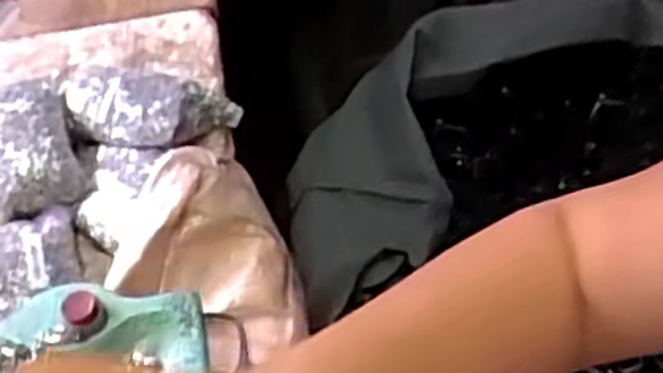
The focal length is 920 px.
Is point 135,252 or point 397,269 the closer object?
point 135,252

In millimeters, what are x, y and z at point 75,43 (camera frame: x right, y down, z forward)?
(-210, -117, 743)

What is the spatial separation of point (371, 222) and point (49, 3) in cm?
36.8

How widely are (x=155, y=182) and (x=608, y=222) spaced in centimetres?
29.0

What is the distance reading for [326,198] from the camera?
94.5cm

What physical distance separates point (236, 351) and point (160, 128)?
0.17 m

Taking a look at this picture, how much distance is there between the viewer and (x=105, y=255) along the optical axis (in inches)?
23.59

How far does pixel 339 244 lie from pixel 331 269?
0.03 m

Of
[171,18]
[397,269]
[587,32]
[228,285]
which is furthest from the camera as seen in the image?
[587,32]

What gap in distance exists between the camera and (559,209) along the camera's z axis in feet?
1.46

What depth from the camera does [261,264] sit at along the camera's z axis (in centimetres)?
58.1

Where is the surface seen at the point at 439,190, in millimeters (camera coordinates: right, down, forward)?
(109, 4, 932)

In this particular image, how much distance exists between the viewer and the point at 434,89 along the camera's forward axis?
102.7cm

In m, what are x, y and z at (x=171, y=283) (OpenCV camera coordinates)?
(-0.100, 0.061, 0.569)

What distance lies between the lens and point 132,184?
23.80 inches

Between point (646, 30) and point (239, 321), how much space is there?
73.4 centimetres

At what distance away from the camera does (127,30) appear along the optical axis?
748 millimetres

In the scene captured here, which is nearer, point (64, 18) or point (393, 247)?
point (64, 18)

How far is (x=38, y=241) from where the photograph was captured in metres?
0.57

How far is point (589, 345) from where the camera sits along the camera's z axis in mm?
438

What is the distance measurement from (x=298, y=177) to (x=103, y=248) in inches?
16.24

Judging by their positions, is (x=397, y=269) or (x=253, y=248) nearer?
(x=253, y=248)

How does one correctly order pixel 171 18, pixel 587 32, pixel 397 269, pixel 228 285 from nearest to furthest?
pixel 228 285 → pixel 171 18 → pixel 397 269 → pixel 587 32
